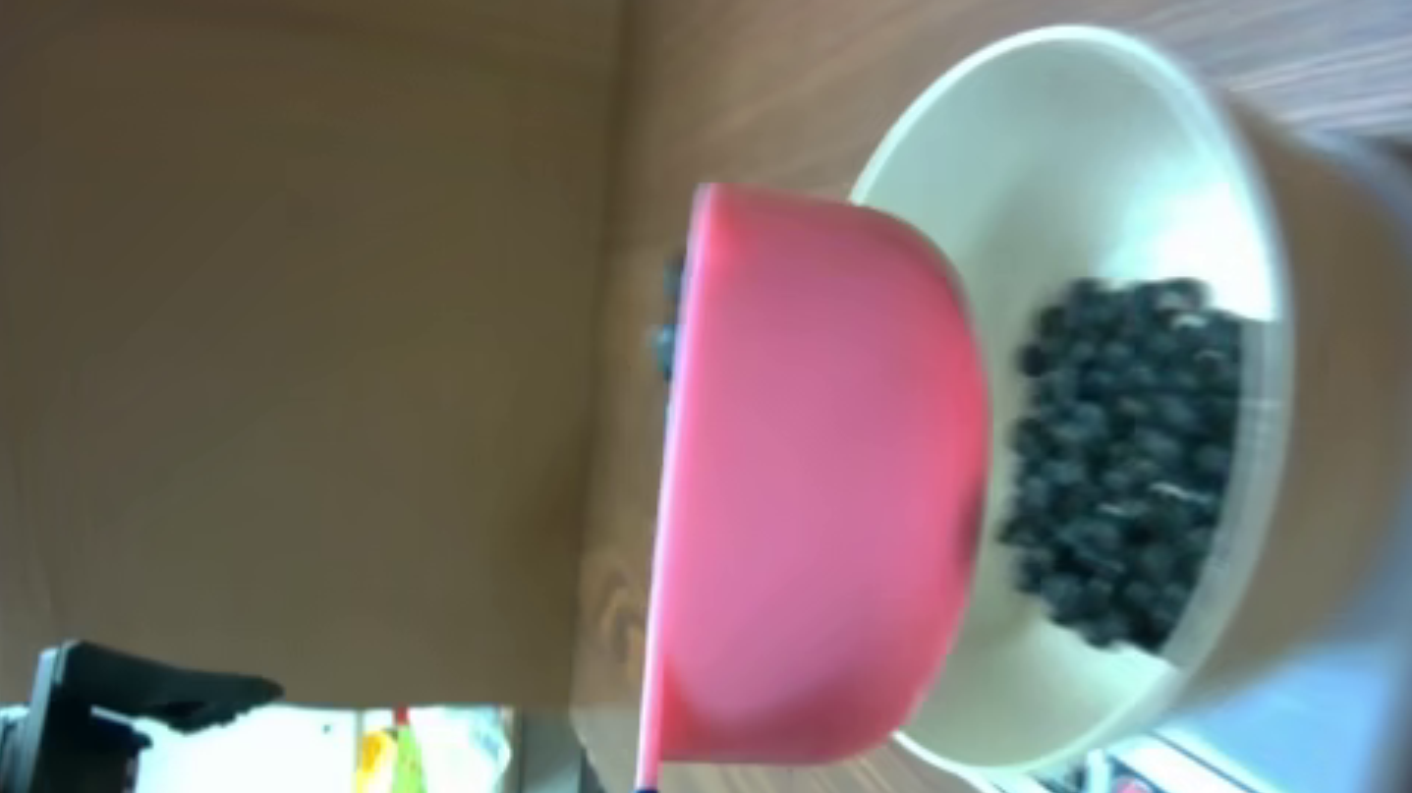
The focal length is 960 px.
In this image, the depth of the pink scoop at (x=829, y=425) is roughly 92 millimetres.
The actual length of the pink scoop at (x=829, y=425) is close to 59 millimetres.
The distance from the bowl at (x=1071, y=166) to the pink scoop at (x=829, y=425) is 194 millimetres.
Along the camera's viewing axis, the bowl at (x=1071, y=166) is 243 millimetres out.
